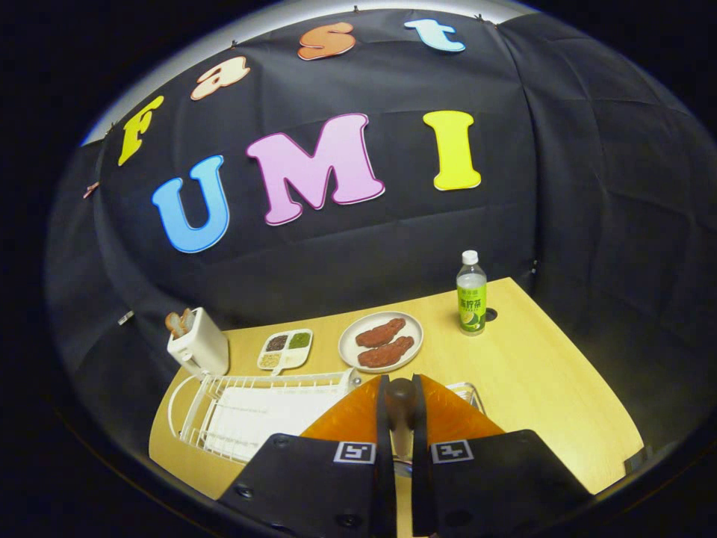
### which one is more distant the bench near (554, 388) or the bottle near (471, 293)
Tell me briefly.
The bottle is further away.

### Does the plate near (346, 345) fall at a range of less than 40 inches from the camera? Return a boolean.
true

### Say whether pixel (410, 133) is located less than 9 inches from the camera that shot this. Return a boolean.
false

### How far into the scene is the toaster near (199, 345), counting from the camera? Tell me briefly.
Around 19.2 inches.

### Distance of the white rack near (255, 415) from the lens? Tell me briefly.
About 15.4 inches.

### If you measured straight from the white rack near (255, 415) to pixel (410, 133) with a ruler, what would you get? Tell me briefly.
Close to 34.8 inches.

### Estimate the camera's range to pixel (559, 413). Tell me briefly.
Depth: 8.4 inches.

